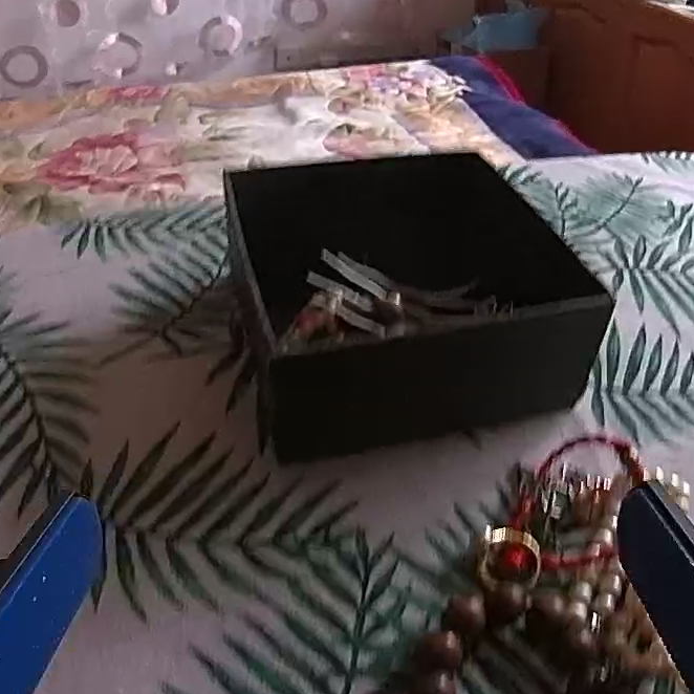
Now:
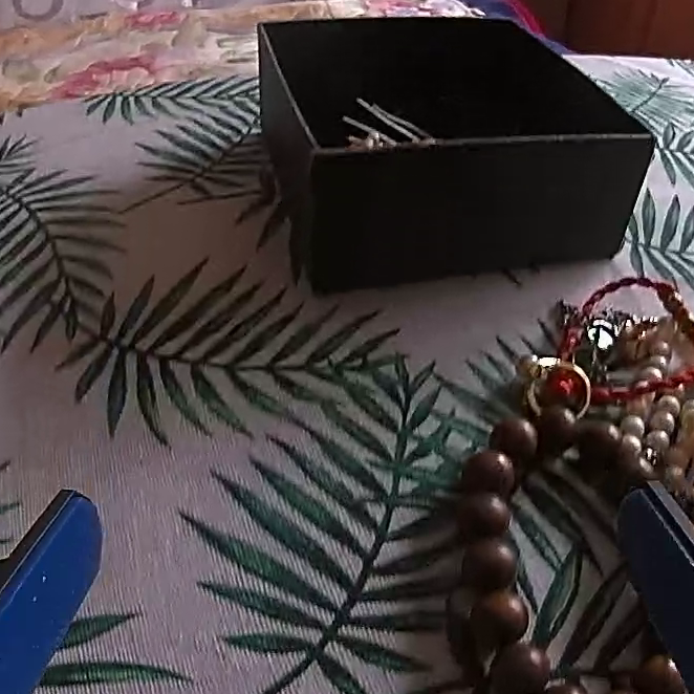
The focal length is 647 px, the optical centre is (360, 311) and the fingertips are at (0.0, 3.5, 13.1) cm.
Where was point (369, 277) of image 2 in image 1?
[331, 450]
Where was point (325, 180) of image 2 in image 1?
[282, 372]
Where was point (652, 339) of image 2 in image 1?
[606, 499]
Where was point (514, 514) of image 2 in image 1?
[462, 684]
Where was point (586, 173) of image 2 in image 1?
[543, 342]
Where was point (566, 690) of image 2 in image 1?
out of view
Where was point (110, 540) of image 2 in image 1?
out of view
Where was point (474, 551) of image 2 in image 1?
out of view
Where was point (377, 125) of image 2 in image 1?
[340, 280]
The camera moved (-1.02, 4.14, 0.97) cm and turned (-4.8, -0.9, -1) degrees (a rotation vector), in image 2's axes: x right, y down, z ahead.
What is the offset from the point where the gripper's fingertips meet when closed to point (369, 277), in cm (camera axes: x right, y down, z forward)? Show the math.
Match in image 1: (331, 450)
Lens distortion: small
With the camera's turn undone = (331, 450) rotated by (4.8, 0.9, 1) degrees = (340, 394)
Disparity in y = 394 - 277 = 117 px
Pixels from centre = 394 - 311 = 83 px
Depth = (focal length · move down - pixels from centre · move ahead) / disparity = (647 · 4.14 - 83 · 0.97) / 117 = (2678.58 - 80.51) / 117 = 2598.07 / 117 = 22.2 cm
Right of the camera = (x - centre x) · depth / focal length = (369 - 360) · 22.2 / 647 = 0.3 cm
Down from the camera = (y - centre y) · depth / focal length = (277 - 311) · 22.2 / 647 = -1.2 cm
Offset = (right, down, depth) - fingertips = (0.3, -1.2, 22.2) - (0.0, 3.5, 13.1) = (0.3, -4.7, 9.1) cm
Would the fingertips close on that exact spot? no
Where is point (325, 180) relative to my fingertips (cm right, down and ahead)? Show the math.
Match in image 1: (282, 372)
Lens distortion: small
With the camera's turn undone = (282, 372) rotated by (4.8, 0.9, 1) degrees = (292, 316)
Disparity in y = 316 - 180 = 136 px
Pixels from centre = 316 - 311 = 5 px
Depth = (focal length · move down - pixels from centre · move ahead) / disparity = (647 · 4.14 - 5 · 0.97) / 136 = (2678.58 - 4.85) / 136 = 2673.73 / 136 = 19.7 cm
Right of the camera = (x - centre x) · depth / focal length = (325 - 360) · 19.7 / 647 = -1.1 cm
Down from the camera = (y - centre y) · depth / focal length = (180 - 311) · 19.7 / 647 = -4.0 cm
Offset = (right, down, depth) - fingertips = (-1.1, -4.0, 19.7) - (0.0, 3.5, 13.1) = (-1.1, -7.5, 6.6) cm
Would the fingertips close on that exact spot? no
